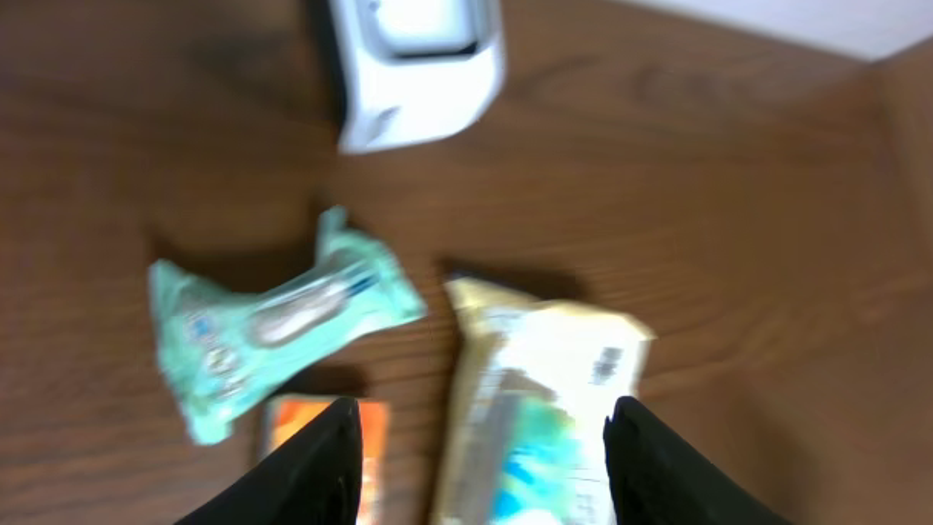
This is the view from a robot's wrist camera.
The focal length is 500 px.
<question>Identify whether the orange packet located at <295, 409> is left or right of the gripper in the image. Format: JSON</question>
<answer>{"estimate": "left"}</answer>
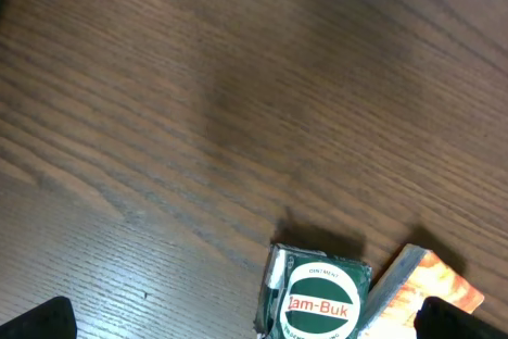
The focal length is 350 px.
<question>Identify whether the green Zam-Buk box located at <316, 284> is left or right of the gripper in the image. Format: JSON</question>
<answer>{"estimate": "right"}</answer>
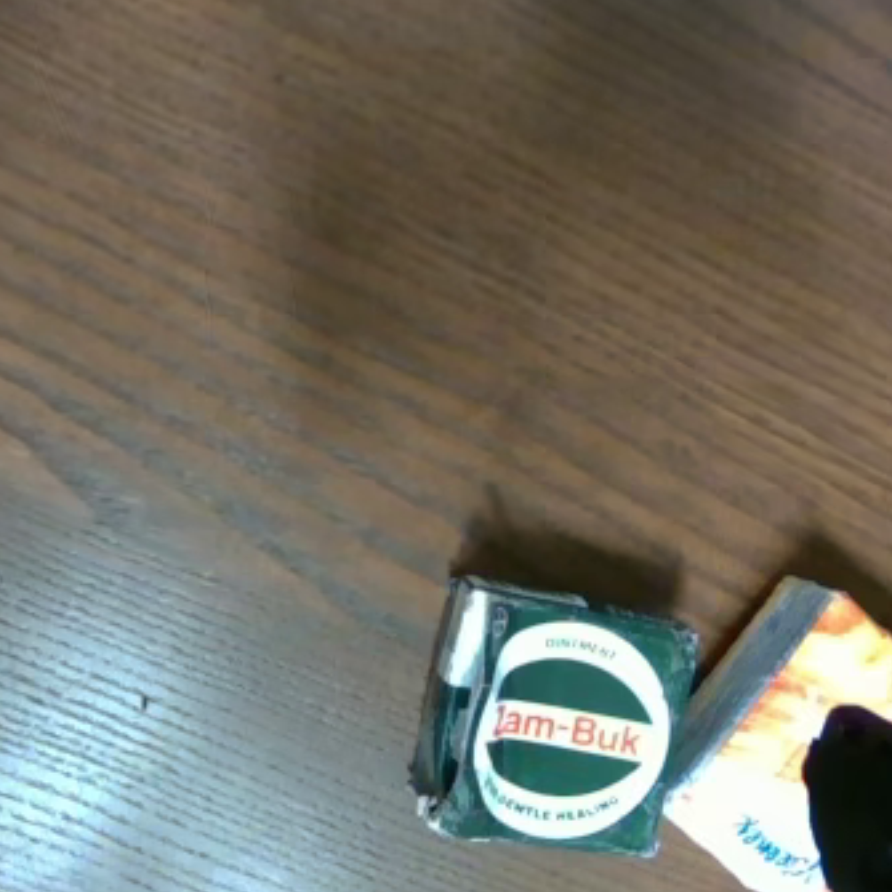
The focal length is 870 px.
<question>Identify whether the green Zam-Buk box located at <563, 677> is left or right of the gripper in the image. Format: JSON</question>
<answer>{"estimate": "right"}</answer>
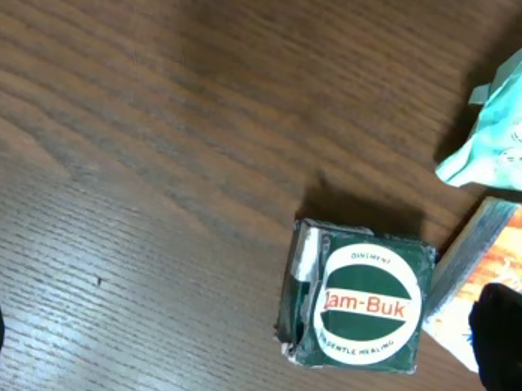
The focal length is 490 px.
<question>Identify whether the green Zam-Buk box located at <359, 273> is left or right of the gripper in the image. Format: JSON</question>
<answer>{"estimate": "right"}</answer>
